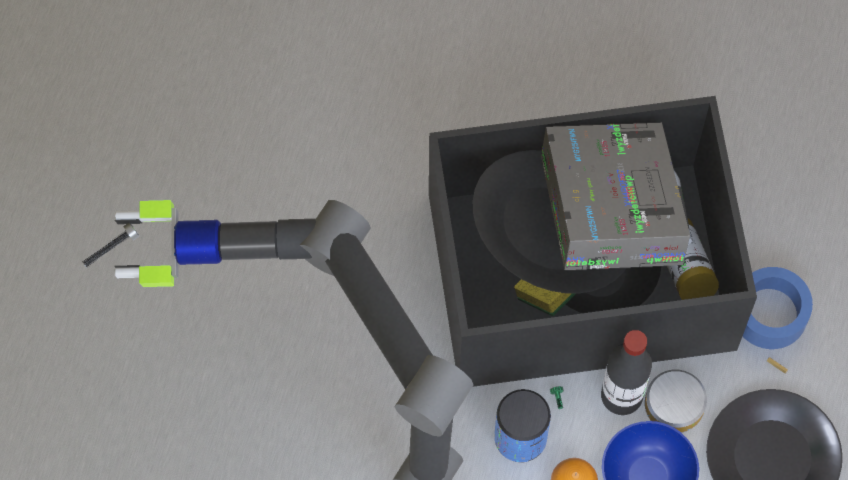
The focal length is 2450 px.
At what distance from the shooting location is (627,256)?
3273 millimetres

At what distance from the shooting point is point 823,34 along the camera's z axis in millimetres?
3674

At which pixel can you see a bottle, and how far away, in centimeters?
[627,375], 331.1 centimeters

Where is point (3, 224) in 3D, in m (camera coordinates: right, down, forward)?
(-0.609, -0.022, 3.557)

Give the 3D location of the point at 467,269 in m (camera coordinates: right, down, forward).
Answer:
(0.063, 0.042, 3.530)

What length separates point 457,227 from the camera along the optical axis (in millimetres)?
3554

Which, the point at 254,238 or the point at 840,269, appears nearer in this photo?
the point at 254,238

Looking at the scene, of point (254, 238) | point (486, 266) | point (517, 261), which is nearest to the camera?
point (254, 238)

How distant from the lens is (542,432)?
333.1cm

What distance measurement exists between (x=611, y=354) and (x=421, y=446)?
39.0cm

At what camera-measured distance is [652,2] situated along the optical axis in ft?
12.116

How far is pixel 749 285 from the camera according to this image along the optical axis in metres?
3.291

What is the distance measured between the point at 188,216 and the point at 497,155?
466mm

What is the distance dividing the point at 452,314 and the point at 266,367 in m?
0.287

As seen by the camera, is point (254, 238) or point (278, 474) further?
point (278, 474)

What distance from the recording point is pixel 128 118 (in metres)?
3.619

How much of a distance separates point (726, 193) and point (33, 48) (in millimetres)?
1066

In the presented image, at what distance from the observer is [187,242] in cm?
311.2
